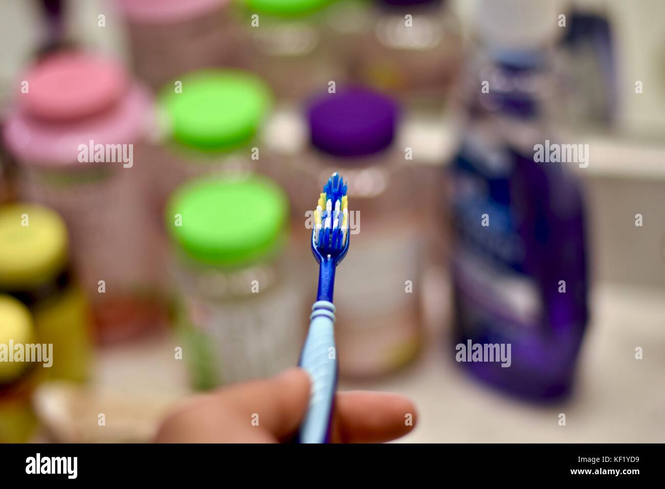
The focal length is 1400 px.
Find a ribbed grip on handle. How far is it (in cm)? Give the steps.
Location: (319, 373)
Endpoints: (316, 442), (323, 301)
Apparent size = √((323 − 316)² + (442 − 301)²) = 141 px
Real size ≈ 4.8 cm
Distance = focal length × real size / apparent size = 1400 × 4.8 / 141 = 47.7 cm
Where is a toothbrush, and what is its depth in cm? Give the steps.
Location: (325, 310)
Endpoints: (315, 442), (335, 172)
Apparent size = √((335 − 315)² + (442 − 172)²) = 271 px
Real size ≈ 9.2 cm
Distance = focal length × real size / apparent size = 1400 × 9.2 / 271 = 47.5 cm
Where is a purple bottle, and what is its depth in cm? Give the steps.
Location: (517, 241)
Endpoints: (507, 54), (525, 395)
Apparent size = √((525 − 507)² + (395 − 54)²) = 341 px
Real size ≈ 17.5 cm
Distance = focal length × real size / apparent size = 1400 × 17.5 / 341 = 71.8 cm
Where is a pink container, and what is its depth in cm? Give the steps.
Location: (91, 177)
Endpoints: (57, 54), (133, 333)
Apparent size = √((133 − 57)² + (333 − 54)²) = 289 px
Real size ≈ 16.0 cm
Distance = focal length × real size / apparent size = 1400 × 16.0 / 289 = 77.5 cm
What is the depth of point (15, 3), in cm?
91.3
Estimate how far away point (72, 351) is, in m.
0.75
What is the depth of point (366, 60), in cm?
83.7
